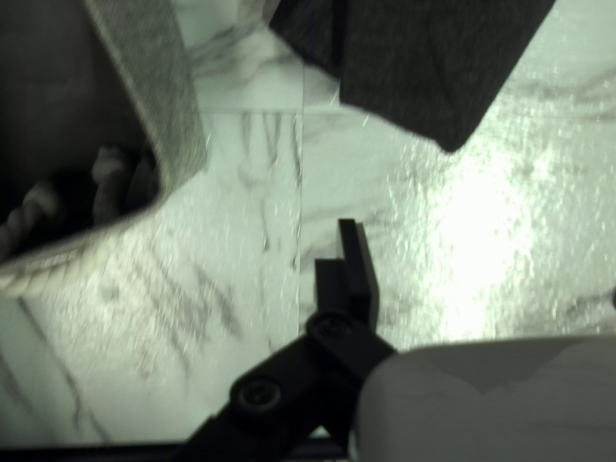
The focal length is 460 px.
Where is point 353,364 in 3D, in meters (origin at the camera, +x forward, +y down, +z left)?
(0.091, 0.027, -0.009)

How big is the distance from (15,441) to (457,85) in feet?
1.636

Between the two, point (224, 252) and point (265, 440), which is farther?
point (224, 252)

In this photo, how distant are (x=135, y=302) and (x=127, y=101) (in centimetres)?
17.2

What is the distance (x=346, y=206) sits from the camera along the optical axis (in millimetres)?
397

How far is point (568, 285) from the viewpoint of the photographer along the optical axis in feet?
1.426

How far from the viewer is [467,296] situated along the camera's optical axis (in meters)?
0.430

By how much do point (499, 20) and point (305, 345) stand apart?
29.2 cm

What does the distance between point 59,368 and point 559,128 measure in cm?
48.8

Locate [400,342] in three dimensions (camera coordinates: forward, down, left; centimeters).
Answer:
(43.7, 10.6, -8.8)

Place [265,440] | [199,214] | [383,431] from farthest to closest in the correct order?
1. [199,214]
2. [265,440]
3. [383,431]

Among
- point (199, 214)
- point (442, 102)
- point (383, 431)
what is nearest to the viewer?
point (383, 431)

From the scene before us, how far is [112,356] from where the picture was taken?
416 mm

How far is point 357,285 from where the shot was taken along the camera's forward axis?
0.110 m

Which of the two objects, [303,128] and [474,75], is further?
[303,128]

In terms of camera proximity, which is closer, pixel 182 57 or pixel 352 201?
pixel 182 57

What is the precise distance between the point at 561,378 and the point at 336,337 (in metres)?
0.043

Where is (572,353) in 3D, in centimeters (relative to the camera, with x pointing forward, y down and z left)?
(7.5, 2.0, -4.3)

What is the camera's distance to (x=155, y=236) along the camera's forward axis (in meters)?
0.391

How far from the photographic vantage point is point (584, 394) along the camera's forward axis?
68mm

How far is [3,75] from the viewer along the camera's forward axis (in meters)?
0.339

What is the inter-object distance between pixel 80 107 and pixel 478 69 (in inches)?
11.45

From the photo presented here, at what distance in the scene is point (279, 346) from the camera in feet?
1.405
